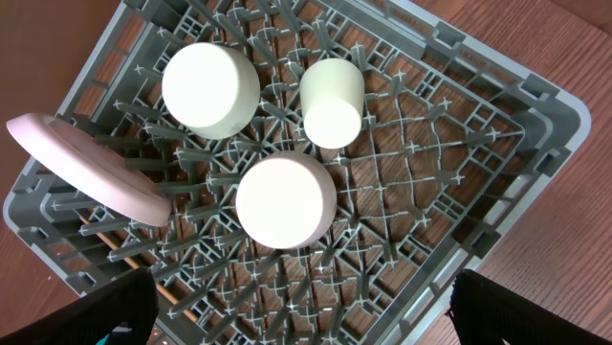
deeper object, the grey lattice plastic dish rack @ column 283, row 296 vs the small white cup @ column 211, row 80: grey lattice plastic dish rack
